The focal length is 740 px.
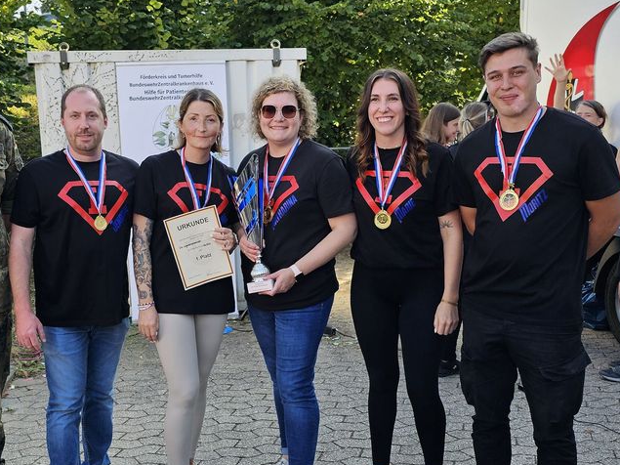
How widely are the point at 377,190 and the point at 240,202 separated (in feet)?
2.07

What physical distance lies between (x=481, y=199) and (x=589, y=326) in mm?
4184

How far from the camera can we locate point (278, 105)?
341 centimetres

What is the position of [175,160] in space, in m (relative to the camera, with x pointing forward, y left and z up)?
(3.41, 0.63, 0.33)

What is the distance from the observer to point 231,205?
3535 millimetres

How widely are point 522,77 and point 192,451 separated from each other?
7.53 ft

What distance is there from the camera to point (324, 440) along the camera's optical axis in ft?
14.3

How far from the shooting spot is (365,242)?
11.2ft

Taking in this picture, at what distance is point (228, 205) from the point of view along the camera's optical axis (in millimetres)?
3515

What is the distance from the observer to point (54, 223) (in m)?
3.25

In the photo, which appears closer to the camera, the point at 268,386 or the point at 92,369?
the point at 92,369

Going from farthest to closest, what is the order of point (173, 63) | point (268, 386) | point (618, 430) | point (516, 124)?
point (173, 63), point (268, 386), point (618, 430), point (516, 124)

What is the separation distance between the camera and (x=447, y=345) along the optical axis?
5.45m

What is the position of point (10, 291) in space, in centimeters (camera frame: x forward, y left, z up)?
(333, 138, -27)

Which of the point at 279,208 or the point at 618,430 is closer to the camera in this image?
the point at 279,208

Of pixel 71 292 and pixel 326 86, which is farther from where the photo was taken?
pixel 326 86

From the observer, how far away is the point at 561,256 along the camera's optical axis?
9.68ft

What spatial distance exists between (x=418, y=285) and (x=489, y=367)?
487 mm

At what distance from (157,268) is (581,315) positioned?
6.01ft

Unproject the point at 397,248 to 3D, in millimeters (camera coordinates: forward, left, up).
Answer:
(3376, -397, -73)

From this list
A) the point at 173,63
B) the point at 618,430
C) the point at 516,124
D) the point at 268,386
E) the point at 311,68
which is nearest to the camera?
the point at 516,124

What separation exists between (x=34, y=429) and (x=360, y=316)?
94.4 inches

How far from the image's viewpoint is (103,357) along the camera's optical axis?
11.4 ft
